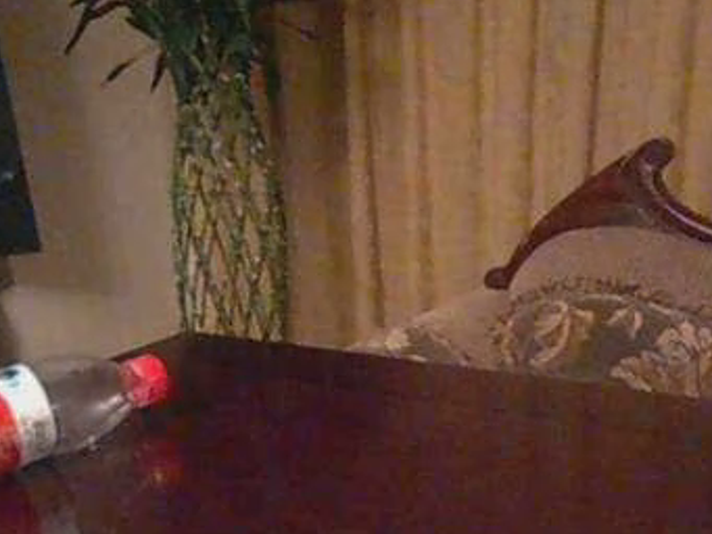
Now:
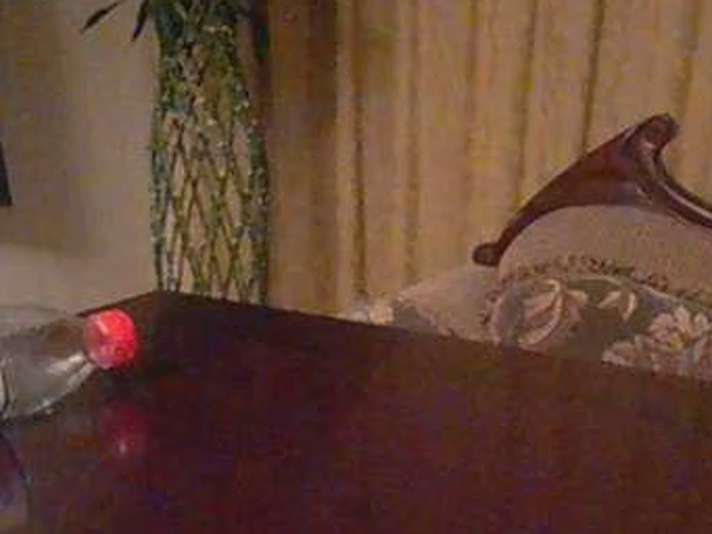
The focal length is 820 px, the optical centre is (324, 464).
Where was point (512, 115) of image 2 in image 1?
[518, 142]
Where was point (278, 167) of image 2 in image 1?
[294, 204]
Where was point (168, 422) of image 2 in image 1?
[198, 452]
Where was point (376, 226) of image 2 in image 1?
[391, 254]
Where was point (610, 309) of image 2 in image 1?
[617, 327]
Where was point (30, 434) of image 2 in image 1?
[78, 468]
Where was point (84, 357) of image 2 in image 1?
[122, 398]
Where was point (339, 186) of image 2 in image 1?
[353, 217]
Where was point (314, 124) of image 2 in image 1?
[327, 159]
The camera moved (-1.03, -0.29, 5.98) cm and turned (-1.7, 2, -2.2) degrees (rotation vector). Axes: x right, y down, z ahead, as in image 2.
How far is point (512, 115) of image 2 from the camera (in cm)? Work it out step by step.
Match in image 1: (518, 142)
Lens distortion: small
With the camera's turn undone = (518, 142) rotated by (1.7, -2, 2.2) degrees = (503, 123)
Parallax in x = 503 - 512 = -9 px, too small to triangulate
Estimated depth ≈ 214.5 cm
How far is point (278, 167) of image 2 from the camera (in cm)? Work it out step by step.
Match in image 1: (294, 204)
Lens distortion: small
With the camera's turn undone = (294, 204) rotated by (1.7, -2, 2.2) degrees = (275, 175)
Parallax in y = 175 - 167 = 8 px, too small to triangulate
Estimated depth ≈ 259.3 cm
